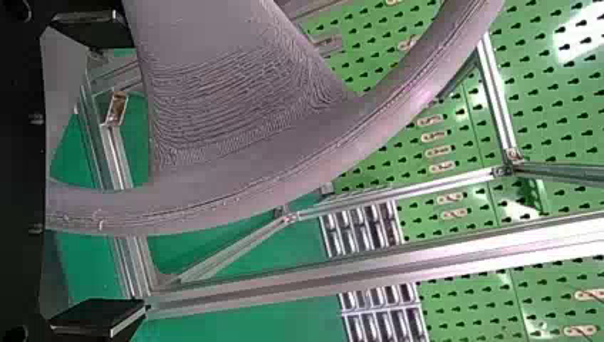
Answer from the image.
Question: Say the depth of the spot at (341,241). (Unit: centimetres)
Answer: approximately 89.4cm

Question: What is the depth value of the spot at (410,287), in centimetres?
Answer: approximately 84.9cm

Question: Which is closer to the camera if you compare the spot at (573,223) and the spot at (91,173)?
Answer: the spot at (573,223)

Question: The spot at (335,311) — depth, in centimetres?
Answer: approximately 85.9cm

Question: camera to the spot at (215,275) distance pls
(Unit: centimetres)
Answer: approximately 37.3cm

